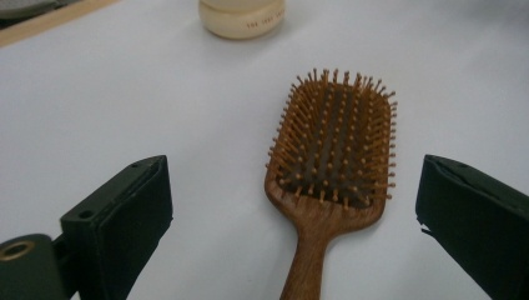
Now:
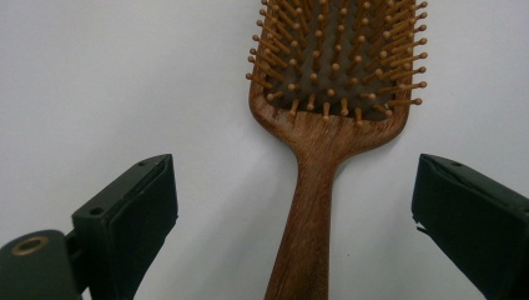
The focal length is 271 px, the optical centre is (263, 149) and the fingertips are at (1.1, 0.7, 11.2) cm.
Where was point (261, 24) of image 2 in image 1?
[279, 130]
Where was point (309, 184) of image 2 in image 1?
[305, 252]
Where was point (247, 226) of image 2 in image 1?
[251, 287]
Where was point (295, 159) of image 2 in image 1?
[295, 232]
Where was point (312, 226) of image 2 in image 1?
[306, 288]
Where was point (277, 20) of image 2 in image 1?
[291, 129]
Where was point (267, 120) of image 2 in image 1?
[277, 199]
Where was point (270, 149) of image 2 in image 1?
[276, 223]
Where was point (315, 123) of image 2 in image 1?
[313, 205]
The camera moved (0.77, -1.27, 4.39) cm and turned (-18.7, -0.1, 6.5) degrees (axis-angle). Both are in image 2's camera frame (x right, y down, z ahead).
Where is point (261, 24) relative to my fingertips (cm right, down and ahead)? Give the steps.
Same point in image 1: (279, 130)
Lens distortion: small
Without the rotation = (279, 130) rotated by (18.7, 0.1, -6.5) degrees = (273, 34)
Parallax in x = 273 - 261 = 12 px
Pixels from centre = 273 - 263 = 10 px
Depth = (focal length · move right - pixels from centre · move ahead) / parallax = (271 · 0.77 - 10 · 4.39) / 12 = (208.67 - 43.9) / 12 = 164.77 / 12 = 13.7 cm
Right of the camera = (x - centre x) · depth / focal length = (261 - 263) · 13.7 / 271 = -0.1 cm
Down from the camera = (y - centre y) · depth / focal length = (24 - 149) · 13.7 / 271 = -6.3 cm
Offset = (right, down, depth) - fingertips = (-0.1, -6.3, 13.7) - (1.1, 0.7, 11.2) = (-1.2, -7.0, 2.5) cm
Would closing now pinch that exact spot? no
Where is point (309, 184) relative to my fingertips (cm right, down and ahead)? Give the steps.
Same point in image 1: (305, 252)
Lens distortion: small
Without the rotation = (305, 252) rotated by (18.7, 0.1, -6.5) degrees = (309, 154)
Parallax in y = 154 - 184 = -30 px
Pixels from centre = 154 - 149 = 5 px
Depth = (focal length · move down - pixels from centre · move ahead) / parallax = (271 · (-1.27) - 5 · 4.39) / (-30) = (-344.17 - 21.95) / (-30) = -366.12 / (-30) = 12.2 cm
Right of the camera = (x - centre x) · depth / focal length = (309 - 263) · 12.2 / 271 = 2.1 cm
Down from the camera = (y - centre y) · depth / focal length = (184 - 149) · 12.2 / 271 = 1.6 cm
Offset = (right, down, depth) - fingertips = (2.1, 1.6, 12.2) - (1.1, 0.7, 11.2) = (1.0, 0.9, 1.0) cm
Would closing now pinch that exact spot? maybe
